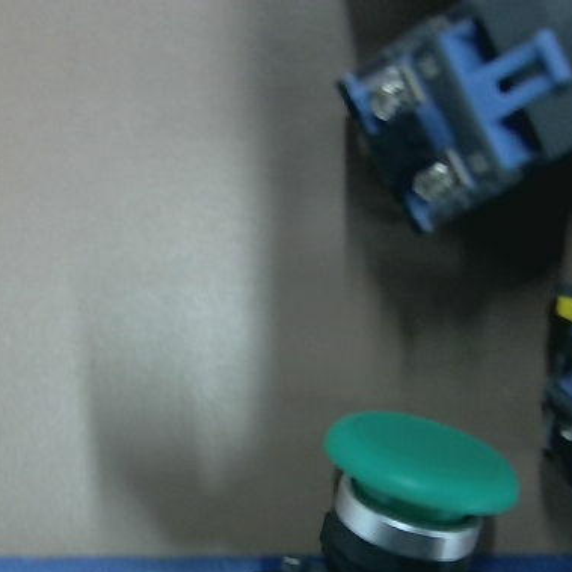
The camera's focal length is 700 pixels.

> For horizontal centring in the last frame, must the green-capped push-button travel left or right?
left
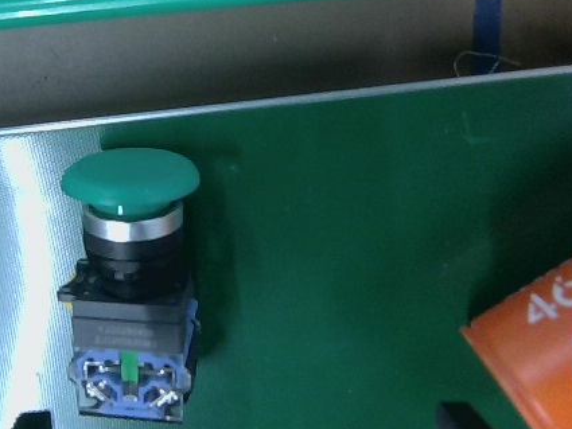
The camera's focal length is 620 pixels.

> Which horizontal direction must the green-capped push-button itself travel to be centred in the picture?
right
